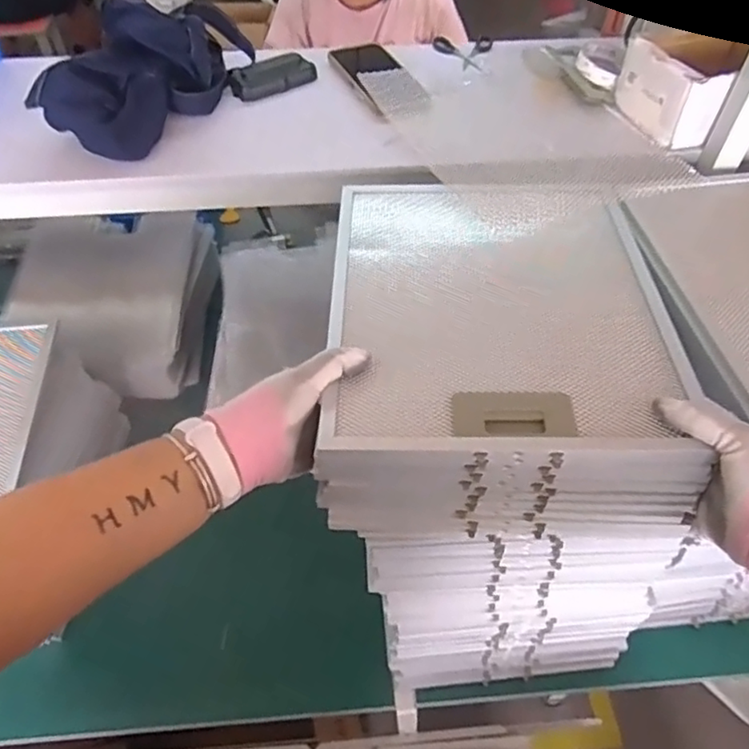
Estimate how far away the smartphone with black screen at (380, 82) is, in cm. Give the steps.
Opposite edges: (329, 52), (429, 106)
Actual span parallel to the image plane ≈ 14.4 cm
Span in pixels = √((429 − 329)² + (106 − 52)²) = 114 px
Focal length ≈ 620 px
Depth = focal length × actual span / span in pixels = 620 × 14.4 / 114 = 78.3 cm
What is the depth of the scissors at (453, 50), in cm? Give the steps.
Opposite edges: (432, 43), (492, 44)
Actual span parallel to the image plane ≈ 8.2 cm
Span in pixels = √((492 − 432)² + (44 − 43)²) = 60 px
Depth = focal length × actual span / span in pixels = 620 × 8.2 / 60 = 84.7 cm
